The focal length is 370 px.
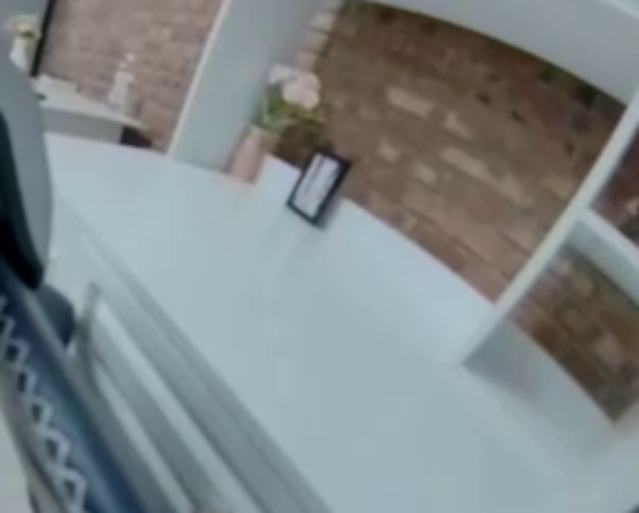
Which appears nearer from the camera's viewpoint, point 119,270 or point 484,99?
point 119,270

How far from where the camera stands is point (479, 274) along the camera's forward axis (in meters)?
0.770

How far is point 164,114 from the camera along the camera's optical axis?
129.7 cm

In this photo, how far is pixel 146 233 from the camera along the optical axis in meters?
0.385

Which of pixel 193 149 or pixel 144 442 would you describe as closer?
pixel 144 442

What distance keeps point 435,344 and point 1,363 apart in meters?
0.531

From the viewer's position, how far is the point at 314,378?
289 mm

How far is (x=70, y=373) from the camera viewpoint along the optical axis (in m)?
0.093

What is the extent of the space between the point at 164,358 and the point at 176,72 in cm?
130.5

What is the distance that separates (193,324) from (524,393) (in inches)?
20.98

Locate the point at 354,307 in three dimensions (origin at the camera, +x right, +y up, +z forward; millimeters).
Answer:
(45, -63, 492)

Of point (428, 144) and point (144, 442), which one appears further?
point (428, 144)

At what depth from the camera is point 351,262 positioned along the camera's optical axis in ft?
2.312

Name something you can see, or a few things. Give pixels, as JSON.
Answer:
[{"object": "brick wall", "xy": [504, 92]}]

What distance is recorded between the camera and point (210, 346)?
0.840 ft

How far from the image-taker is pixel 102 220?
36.4 centimetres

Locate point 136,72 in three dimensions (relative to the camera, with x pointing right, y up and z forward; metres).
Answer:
(-0.668, 0.791, 1.403)

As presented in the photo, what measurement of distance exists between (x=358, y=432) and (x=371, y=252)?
0.557m
